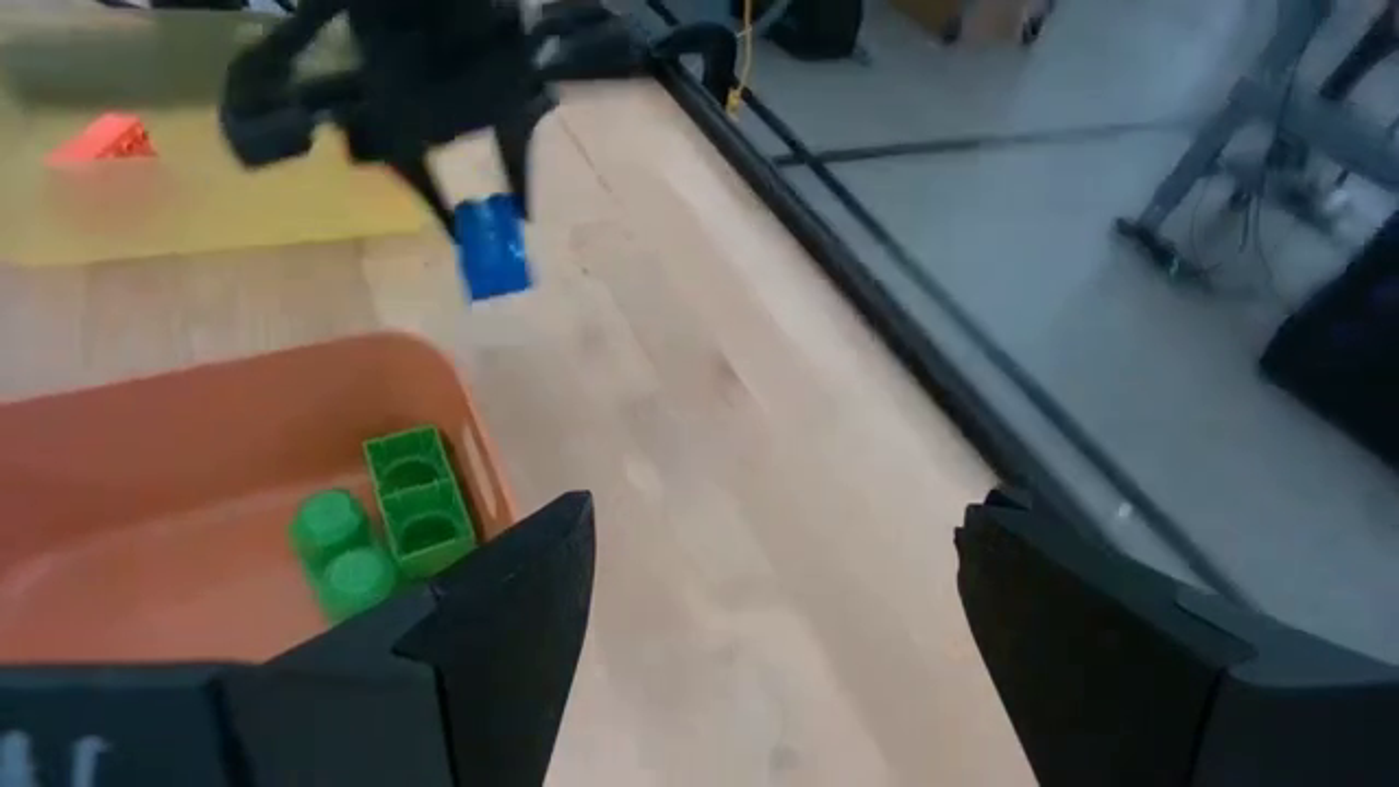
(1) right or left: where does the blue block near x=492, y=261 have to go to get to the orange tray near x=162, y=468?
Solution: left
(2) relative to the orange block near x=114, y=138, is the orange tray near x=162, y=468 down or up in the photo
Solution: down
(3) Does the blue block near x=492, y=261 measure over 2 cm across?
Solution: Yep.
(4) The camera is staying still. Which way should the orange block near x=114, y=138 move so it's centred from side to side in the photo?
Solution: right
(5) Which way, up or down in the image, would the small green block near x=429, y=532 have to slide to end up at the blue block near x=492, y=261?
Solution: up
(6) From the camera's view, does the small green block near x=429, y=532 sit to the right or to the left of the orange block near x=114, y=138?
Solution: right
